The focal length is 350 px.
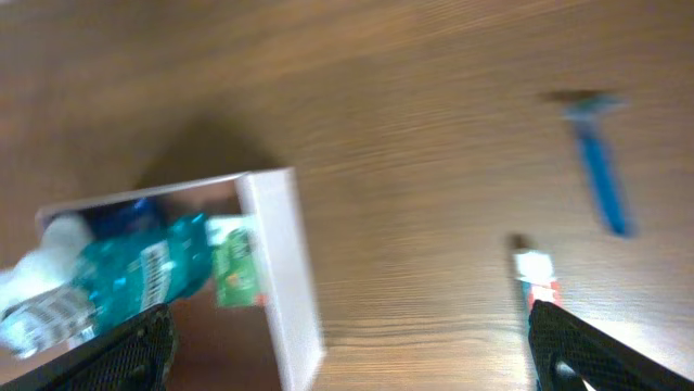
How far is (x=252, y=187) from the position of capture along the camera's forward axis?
0.257 metres

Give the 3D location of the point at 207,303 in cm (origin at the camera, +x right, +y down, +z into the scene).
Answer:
(-14.5, 11.6, 37.2)

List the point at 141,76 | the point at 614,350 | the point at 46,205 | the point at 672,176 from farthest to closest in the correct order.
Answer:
the point at 46,205
the point at 141,76
the point at 672,176
the point at 614,350

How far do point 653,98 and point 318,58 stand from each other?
277 mm

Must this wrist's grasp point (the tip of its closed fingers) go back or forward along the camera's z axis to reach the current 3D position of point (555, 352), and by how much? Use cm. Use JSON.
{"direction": "back", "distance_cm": 1.8}

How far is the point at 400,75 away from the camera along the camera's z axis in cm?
31.0

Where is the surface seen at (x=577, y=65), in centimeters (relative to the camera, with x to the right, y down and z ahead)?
(19.0, -10.4, 28.3)

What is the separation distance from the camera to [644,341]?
297mm

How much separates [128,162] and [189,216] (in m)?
0.098

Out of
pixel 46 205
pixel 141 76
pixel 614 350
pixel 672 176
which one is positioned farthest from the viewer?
pixel 46 205

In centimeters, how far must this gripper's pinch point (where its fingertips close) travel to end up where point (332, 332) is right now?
27.7

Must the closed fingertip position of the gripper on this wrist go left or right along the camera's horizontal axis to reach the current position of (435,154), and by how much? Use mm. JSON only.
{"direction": "right", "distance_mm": 81}

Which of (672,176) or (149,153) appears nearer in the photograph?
(672,176)

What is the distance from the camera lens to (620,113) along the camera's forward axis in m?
0.281

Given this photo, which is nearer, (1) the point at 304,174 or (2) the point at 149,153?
(1) the point at 304,174

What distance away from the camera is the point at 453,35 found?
0.298 m

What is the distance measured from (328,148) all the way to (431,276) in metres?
0.153

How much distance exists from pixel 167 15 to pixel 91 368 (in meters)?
0.371

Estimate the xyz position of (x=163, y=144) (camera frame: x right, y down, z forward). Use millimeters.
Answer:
(-187, -51, 363)

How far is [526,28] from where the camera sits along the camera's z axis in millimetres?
287

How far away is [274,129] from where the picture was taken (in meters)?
0.338

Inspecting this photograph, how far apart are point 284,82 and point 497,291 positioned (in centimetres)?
27.4

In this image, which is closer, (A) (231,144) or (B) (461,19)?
(B) (461,19)

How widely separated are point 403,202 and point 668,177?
0.211 metres

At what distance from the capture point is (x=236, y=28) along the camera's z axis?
1.094ft

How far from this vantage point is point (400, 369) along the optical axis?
342 mm

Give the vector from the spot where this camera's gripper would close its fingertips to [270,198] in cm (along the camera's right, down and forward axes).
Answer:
(-5.9, -3.2, 19.1)
